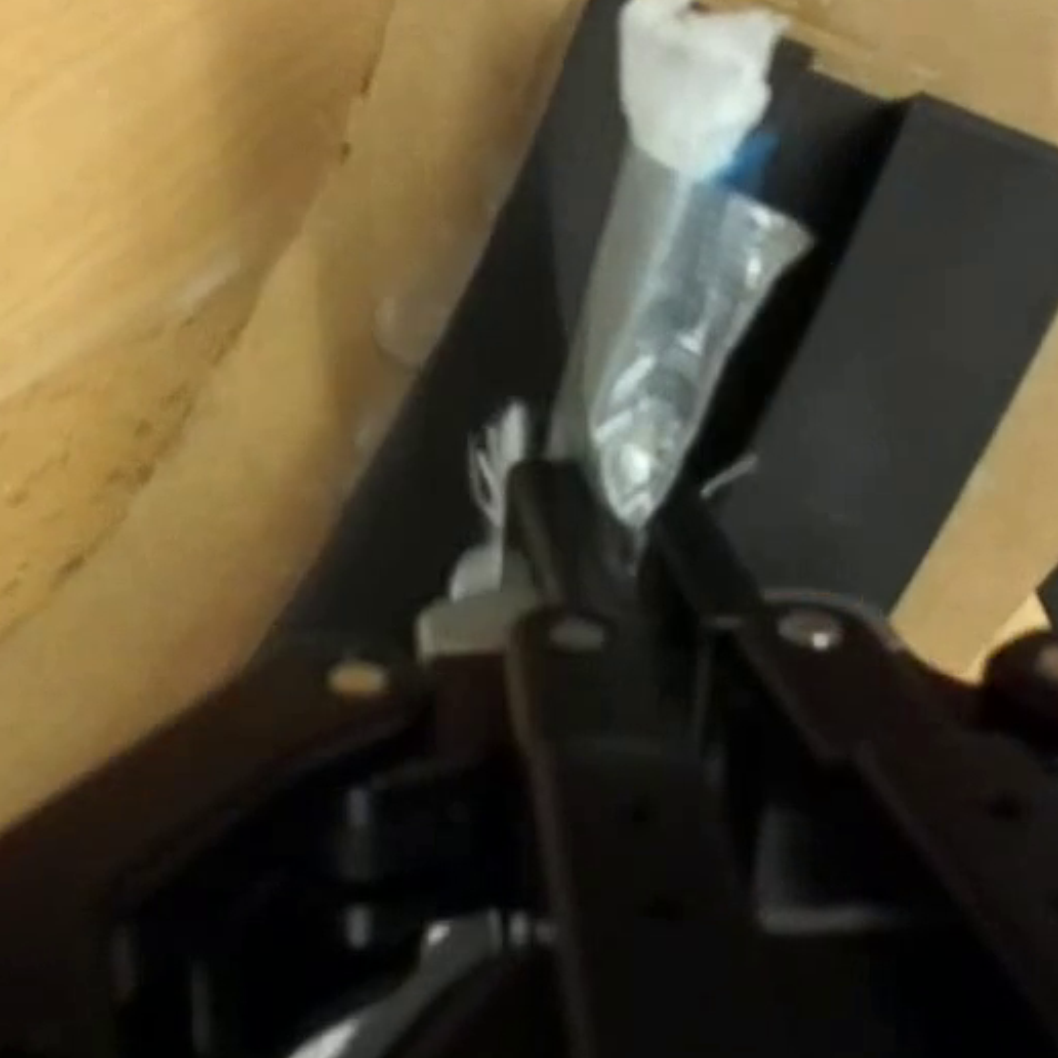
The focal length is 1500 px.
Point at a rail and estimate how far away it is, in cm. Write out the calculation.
Pixel: (936, 324)
Opposite edges: (809, 319), (1005, 407)
Span in the image = √((1005 − 809)² + (407 − 319)²) = 215 px
True span ≈ 3.0 cm
Depth = focal length × true span / span in the image = 1500 × 3.0 / 215 = 20.9 cm
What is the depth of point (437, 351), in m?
0.214
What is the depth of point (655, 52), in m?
0.170
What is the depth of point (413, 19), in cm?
21.4
